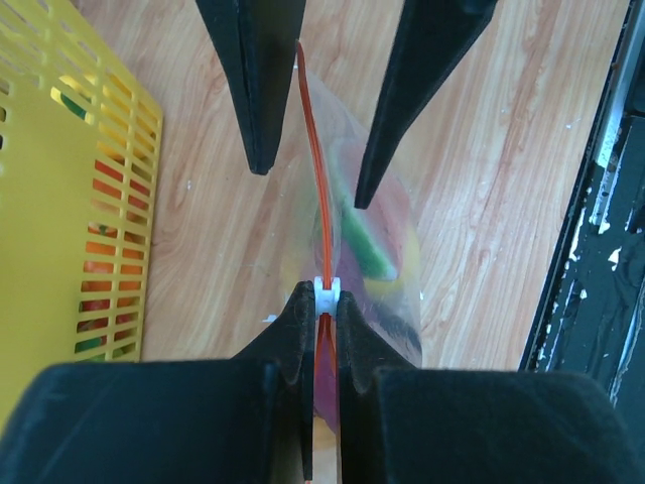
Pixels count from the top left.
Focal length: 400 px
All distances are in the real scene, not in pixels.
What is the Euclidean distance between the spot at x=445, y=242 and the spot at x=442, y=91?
146 millimeters.
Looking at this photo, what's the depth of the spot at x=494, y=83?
370 millimeters.
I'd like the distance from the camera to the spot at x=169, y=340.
389 millimeters.
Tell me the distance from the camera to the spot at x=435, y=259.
362 millimeters.
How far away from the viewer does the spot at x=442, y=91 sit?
376 millimeters.
